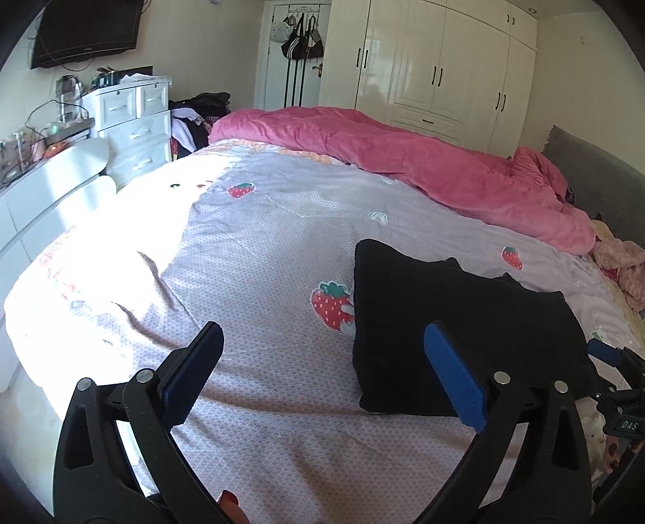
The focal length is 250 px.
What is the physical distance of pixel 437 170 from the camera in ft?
1.882

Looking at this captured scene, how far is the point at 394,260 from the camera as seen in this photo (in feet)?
1.023

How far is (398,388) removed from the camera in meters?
0.184

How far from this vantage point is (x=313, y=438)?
0.518ft

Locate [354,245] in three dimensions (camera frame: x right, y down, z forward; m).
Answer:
(0.049, -0.018, 0.373)

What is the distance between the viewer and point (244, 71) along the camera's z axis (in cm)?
229.4

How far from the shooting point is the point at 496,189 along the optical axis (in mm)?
502

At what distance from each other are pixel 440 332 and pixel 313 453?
14.3 centimetres

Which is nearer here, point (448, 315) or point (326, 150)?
point (448, 315)

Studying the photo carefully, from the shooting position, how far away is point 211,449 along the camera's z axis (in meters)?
0.136

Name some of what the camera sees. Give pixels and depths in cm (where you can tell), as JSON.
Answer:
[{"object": "black garment", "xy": [456, 323], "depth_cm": 25.3}, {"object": "lilac strawberry-print bedspread", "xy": [262, 250], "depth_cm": 33.6}, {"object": "pink duvet", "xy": [403, 161], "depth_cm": 62.3}, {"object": "white counter", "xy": [44, 181]}]

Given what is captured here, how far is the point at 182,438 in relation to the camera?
0.136m

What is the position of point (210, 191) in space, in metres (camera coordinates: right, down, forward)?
(-0.222, -0.130, 0.446)

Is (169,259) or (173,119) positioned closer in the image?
(169,259)

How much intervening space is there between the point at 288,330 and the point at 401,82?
8.864ft

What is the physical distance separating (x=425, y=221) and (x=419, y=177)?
19.1cm

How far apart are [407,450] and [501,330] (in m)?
0.203

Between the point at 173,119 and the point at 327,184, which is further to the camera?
the point at 173,119
